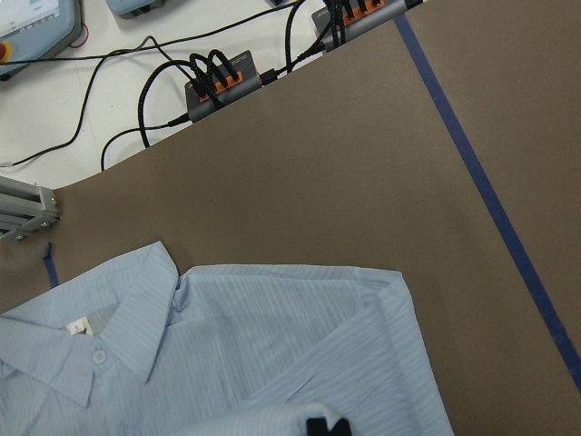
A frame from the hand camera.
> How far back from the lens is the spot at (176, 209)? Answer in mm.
395 millimeters
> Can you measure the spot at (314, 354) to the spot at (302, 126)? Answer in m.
0.194 meters
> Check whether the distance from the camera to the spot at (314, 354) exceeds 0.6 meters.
no
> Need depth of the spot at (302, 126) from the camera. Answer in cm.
37.3 centimeters
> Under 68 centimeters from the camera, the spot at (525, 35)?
yes
